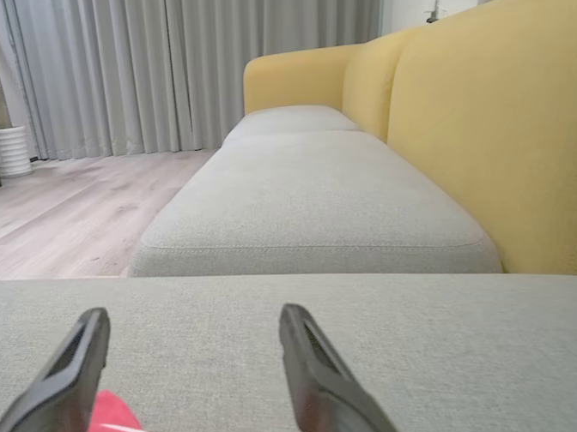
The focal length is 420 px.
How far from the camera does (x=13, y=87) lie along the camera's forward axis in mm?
3499

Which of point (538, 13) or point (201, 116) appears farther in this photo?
point (201, 116)

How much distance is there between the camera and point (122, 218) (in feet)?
6.249

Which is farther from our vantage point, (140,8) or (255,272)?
(140,8)

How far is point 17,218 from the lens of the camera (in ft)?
6.517

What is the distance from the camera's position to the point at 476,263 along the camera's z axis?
659 mm

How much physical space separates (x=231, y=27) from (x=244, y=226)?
3229mm

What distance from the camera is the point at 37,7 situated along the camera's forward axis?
3.420m

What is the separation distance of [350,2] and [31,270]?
10.081 ft

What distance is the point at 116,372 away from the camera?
266mm

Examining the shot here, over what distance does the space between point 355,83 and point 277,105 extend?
75.4 cm

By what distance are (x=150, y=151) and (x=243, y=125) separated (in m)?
1.890

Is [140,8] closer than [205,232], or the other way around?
[205,232]

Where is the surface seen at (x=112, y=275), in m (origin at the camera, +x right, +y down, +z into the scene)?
(-0.575, 0.188, 1.312)

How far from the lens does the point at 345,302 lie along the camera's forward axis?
385 mm

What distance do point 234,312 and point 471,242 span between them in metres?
0.436

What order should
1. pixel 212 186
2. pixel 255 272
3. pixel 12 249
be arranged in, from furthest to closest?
1. pixel 12 249
2. pixel 212 186
3. pixel 255 272

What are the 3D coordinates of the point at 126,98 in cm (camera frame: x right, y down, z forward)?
(-138.0, -102.6, 363.1)

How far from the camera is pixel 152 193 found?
2341 mm

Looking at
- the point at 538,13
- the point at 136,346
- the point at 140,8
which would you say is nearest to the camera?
the point at 136,346

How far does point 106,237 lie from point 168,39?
2414 mm

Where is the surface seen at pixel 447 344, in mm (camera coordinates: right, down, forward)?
(111, 92, 321)

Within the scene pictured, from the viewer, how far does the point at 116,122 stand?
367.4 cm
